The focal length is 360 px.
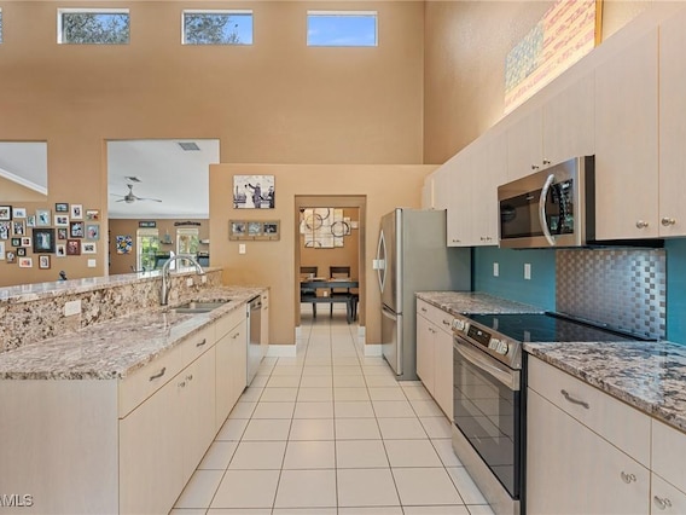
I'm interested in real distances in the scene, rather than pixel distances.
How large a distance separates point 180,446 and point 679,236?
2283 millimetres

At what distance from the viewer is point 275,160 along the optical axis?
5.54 meters

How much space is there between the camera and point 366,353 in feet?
15.4

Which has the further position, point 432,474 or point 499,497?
point 432,474

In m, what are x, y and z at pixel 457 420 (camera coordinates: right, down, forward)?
(0.73, 1.04, 2.34)

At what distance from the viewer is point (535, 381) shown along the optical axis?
1.58 m

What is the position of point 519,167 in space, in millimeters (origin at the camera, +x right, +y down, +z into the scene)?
(1117, -569, 2319)

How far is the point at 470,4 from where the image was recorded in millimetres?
3998

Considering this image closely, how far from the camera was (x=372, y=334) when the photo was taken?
470cm

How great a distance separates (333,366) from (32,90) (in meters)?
6.04

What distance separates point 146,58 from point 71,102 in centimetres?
129

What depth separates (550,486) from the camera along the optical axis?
1.46 metres

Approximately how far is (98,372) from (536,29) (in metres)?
3.37

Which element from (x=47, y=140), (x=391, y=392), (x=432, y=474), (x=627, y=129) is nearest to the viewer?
(x=627, y=129)

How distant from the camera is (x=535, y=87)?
2620mm

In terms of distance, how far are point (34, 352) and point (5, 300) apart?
9.7 inches

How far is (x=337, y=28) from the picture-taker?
18.7 ft

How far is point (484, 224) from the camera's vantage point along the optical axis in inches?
112

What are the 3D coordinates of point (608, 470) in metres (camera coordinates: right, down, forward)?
(0.84, 0.68, 1.17)

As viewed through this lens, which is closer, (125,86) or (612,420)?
(612,420)

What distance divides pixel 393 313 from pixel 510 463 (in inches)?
87.7

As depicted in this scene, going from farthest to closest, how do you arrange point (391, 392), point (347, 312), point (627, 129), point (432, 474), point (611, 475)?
point (347, 312) > point (391, 392) > point (432, 474) > point (627, 129) > point (611, 475)

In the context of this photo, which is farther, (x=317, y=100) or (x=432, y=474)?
(x=317, y=100)
